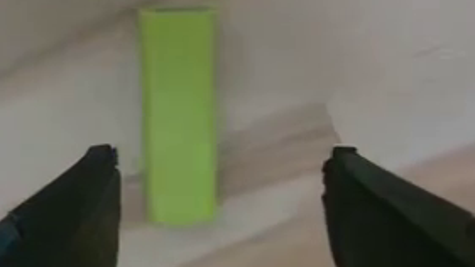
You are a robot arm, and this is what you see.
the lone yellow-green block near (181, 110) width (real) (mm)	25
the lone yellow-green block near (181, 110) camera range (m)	0.18
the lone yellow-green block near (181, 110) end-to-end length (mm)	77
